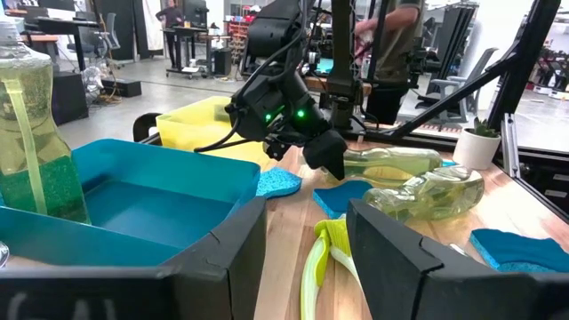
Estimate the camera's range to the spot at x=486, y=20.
4.02 m
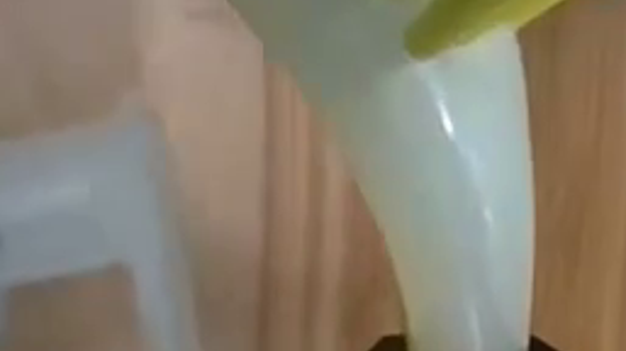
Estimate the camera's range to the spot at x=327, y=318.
0.12 m
